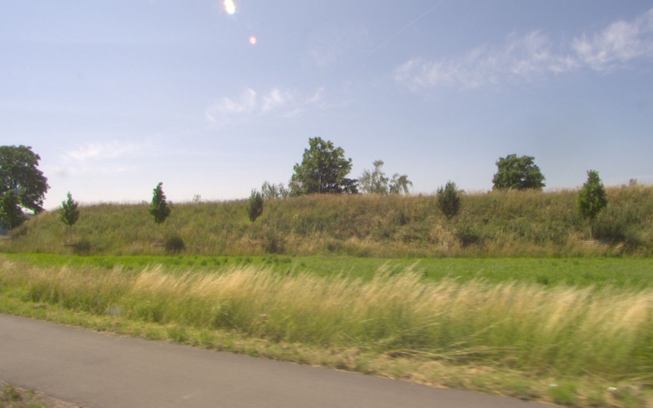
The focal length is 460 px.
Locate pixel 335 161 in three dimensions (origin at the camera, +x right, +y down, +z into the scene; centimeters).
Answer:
(131, -533, 6156)

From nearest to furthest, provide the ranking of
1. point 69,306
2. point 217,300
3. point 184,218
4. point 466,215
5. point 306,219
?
1. point 217,300
2. point 69,306
3. point 466,215
4. point 306,219
5. point 184,218

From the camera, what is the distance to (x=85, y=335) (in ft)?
28.3

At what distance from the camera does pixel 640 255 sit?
3404 centimetres

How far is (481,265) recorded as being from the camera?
29.3 metres

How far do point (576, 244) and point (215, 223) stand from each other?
110 ft

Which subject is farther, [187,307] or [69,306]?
[69,306]

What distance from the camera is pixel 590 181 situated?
3721 centimetres

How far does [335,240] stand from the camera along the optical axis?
43465 millimetres

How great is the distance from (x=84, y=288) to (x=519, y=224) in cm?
3608

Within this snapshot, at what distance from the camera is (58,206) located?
57414mm

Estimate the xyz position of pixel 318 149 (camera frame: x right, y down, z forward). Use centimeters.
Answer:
(-93, -677, 6114)

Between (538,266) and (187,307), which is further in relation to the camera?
(538,266)

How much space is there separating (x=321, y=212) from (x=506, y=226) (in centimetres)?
1772

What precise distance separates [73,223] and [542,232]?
153ft

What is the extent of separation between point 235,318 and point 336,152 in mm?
52291

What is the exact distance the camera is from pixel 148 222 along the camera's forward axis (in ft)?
167

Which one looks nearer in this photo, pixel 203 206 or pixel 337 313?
pixel 337 313

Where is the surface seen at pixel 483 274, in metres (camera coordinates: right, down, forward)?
(7.73, 3.32, 22.13)

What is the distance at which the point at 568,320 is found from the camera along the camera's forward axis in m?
6.50

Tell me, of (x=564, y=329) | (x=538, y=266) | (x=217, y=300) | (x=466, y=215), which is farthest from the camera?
(x=466, y=215)

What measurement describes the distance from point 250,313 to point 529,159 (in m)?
59.4

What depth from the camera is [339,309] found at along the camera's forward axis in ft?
26.7
